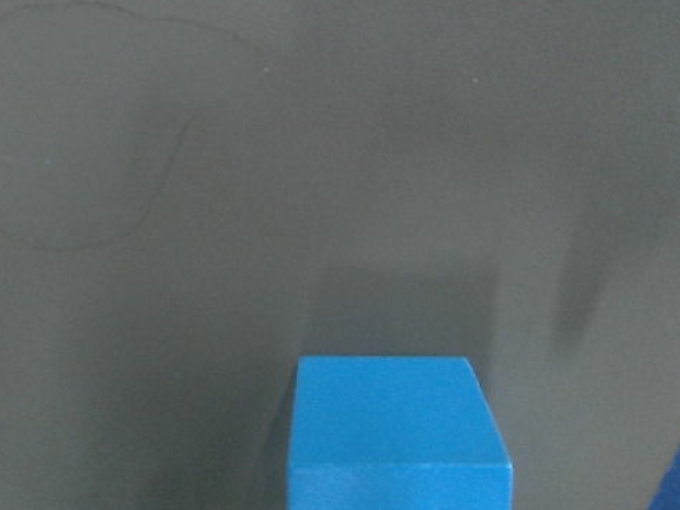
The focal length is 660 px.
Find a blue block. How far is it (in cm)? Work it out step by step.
Pixel: (396, 434)
Endpoints: (291, 434), (499, 434)
Size in pixels = 499 - 291 = 208 px
Actual size ≈ 4.6 cm
Distance from the camera = focal length · actual size / size in pixels = 660 · 4.6 / 208 = 14.6 cm
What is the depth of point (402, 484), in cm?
13.6
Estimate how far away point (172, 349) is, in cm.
18.7
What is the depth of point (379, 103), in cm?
17.2
